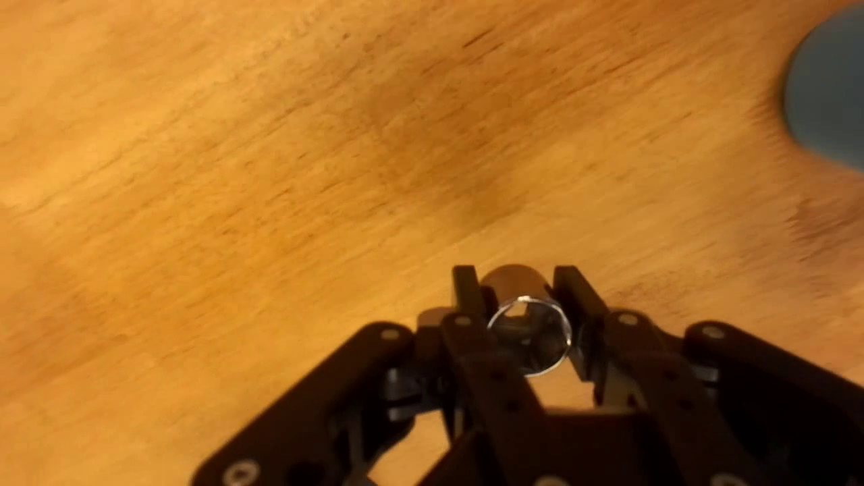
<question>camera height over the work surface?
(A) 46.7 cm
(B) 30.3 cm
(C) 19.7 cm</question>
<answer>C</answer>
